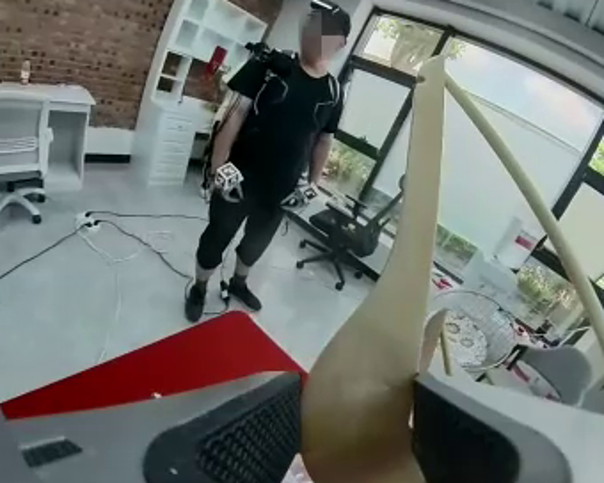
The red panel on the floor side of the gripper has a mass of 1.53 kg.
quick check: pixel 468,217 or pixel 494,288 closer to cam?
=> pixel 494,288
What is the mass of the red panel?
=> The red panel has a mass of 1.53 kg.
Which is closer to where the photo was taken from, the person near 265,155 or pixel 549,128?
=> the person near 265,155
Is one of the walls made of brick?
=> Yes, the back wall is brick.
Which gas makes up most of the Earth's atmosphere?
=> Nitrogen
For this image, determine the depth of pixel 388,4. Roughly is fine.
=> 2.3 m
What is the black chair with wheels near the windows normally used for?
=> It is normally used for sitting on, such as when working at a desk.
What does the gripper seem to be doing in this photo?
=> Holding a beige hanger
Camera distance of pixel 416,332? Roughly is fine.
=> 0.1 m
